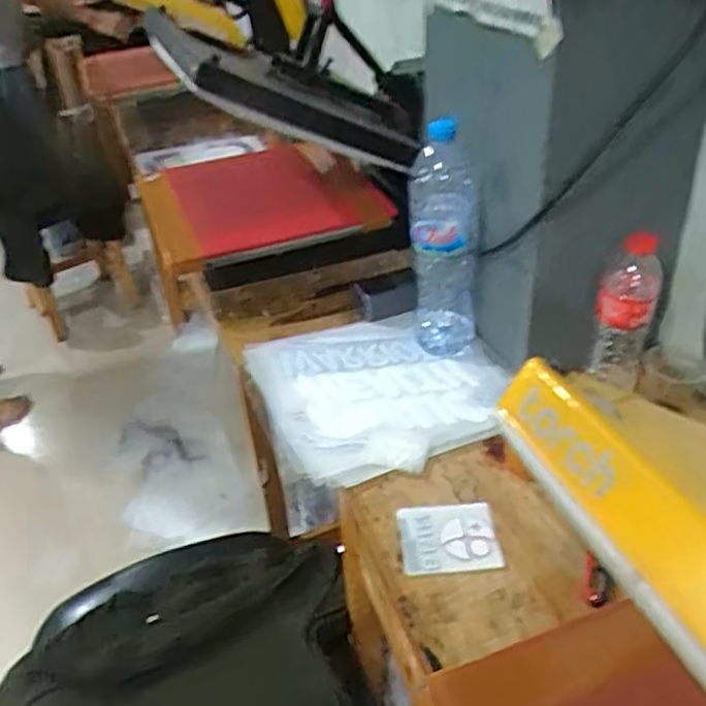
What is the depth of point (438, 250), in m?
0.914
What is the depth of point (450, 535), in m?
0.759
